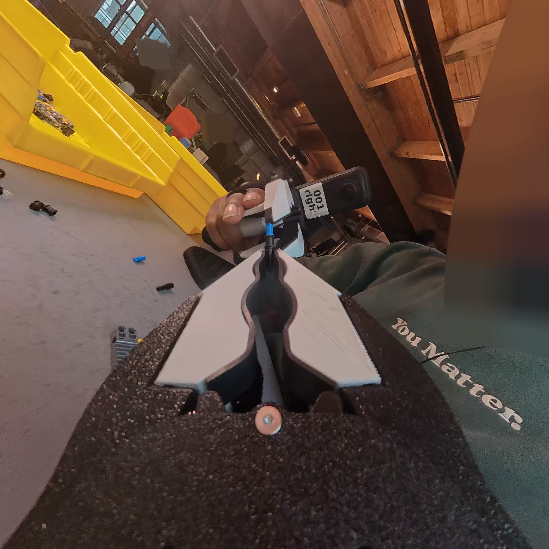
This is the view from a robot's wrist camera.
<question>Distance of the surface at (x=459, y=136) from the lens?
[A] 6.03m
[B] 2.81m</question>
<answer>B</answer>
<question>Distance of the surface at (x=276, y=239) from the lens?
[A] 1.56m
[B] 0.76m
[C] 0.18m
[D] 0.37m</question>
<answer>C</answer>
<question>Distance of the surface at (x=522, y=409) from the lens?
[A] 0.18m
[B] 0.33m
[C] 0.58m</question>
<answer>A</answer>
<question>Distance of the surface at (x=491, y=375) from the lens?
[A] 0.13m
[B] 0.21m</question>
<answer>B</answer>
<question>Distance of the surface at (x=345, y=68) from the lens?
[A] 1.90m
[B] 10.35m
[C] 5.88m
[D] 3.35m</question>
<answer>D</answer>
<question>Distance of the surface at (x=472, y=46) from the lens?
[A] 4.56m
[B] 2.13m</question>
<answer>B</answer>
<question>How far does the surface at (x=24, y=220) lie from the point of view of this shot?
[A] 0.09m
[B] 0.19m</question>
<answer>B</answer>
